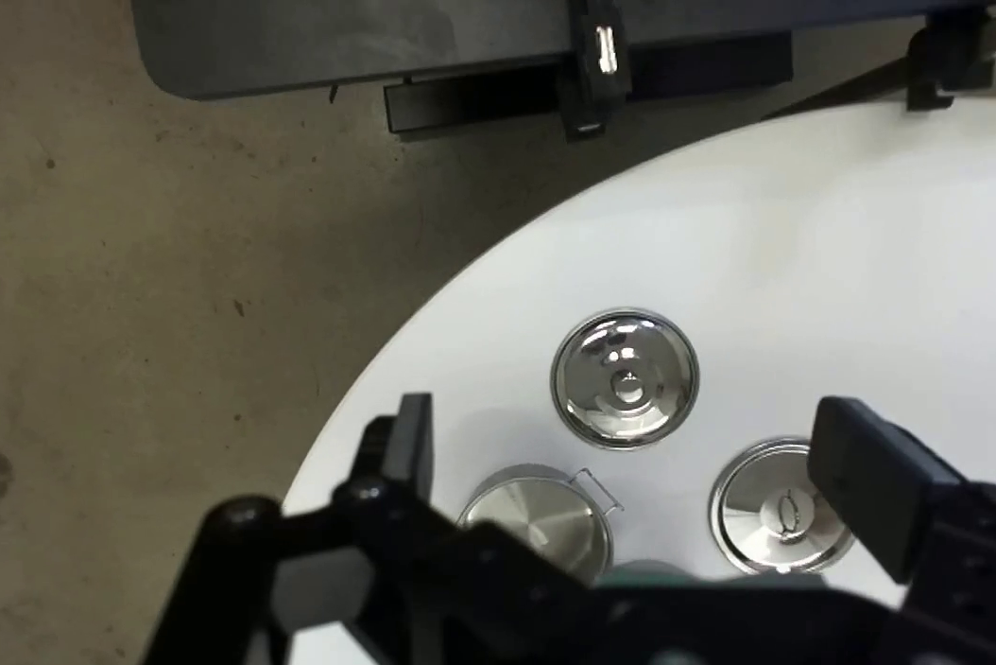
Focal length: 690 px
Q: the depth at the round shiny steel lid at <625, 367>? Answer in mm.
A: 450 mm
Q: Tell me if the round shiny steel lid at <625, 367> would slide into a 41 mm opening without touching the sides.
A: no
